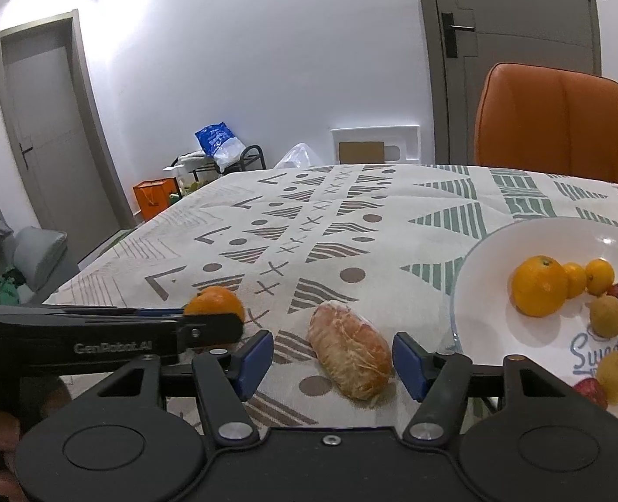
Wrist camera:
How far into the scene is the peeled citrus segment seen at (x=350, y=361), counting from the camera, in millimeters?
164 mm
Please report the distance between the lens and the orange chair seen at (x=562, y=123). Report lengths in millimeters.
488 mm
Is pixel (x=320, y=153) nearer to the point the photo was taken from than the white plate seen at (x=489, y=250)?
no
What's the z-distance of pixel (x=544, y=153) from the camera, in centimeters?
50.8 cm
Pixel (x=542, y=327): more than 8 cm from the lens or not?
yes
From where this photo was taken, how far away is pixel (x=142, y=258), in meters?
0.340 m
